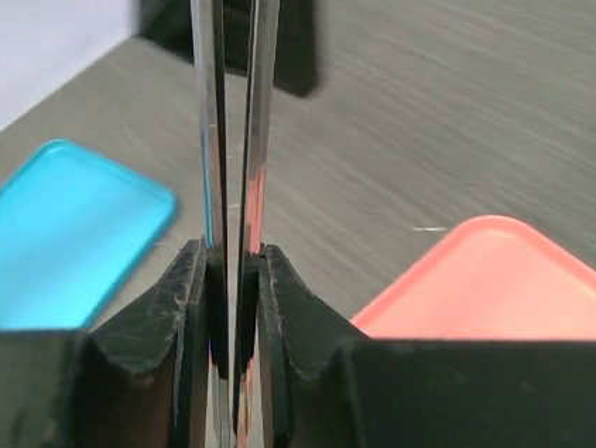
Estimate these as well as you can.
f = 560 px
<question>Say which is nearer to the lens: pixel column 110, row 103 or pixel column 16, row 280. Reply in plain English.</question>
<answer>Closer: pixel column 16, row 280</answer>
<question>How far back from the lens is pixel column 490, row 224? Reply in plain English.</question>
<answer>That's 41.0 centimeters.</answer>
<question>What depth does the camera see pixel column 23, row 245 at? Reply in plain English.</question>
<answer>48.9 centimeters.</answer>
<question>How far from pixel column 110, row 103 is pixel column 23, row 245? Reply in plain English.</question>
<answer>Estimated: 17.8 centimeters.</answer>
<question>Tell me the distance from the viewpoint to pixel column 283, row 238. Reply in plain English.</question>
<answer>Its depth is about 44.5 centimeters.</answer>
